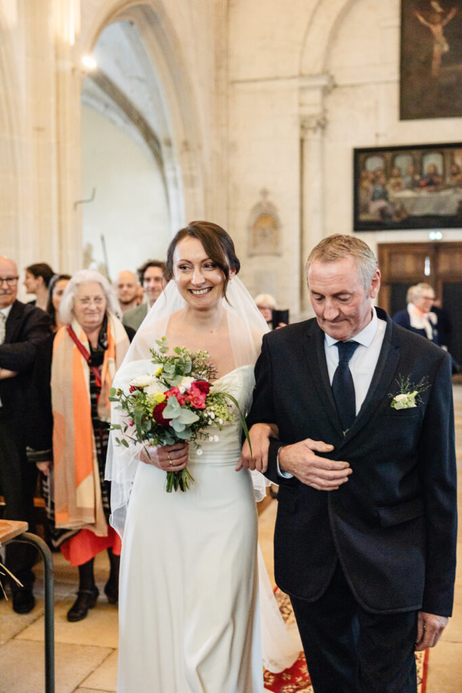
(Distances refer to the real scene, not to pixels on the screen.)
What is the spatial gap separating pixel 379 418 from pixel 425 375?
19 cm

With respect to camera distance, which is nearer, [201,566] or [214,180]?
[201,566]

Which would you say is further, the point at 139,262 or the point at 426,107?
the point at 139,262

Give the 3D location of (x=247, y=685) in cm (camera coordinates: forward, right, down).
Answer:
(258, 6, 128)

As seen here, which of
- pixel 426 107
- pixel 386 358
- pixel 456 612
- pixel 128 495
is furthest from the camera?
pixel 426 107

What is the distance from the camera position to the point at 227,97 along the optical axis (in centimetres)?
1470

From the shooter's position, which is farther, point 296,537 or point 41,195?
point 41,195

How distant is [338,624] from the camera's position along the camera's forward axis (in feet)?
7.29

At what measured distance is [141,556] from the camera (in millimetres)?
2584

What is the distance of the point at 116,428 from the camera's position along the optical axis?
2416 millimetres

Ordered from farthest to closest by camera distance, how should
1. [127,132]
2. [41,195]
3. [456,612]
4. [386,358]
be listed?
[127,132], [41,195], [456,612], [386,358]

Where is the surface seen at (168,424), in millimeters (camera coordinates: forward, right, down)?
(2344, -215, 268)

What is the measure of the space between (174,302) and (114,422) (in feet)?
1.97

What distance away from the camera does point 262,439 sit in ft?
7.39

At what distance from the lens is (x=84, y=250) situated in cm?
1778

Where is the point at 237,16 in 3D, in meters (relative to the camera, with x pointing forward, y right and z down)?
(14.55, 0.13, -7.01)

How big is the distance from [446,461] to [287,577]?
0.64 meters

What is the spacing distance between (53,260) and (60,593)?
14.5ft

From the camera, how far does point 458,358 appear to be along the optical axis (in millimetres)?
13922

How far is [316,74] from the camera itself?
1420 cm

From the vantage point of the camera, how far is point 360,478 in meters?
2.08

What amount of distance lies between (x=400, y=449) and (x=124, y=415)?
1.00 meters

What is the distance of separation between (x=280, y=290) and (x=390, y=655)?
12675 mm
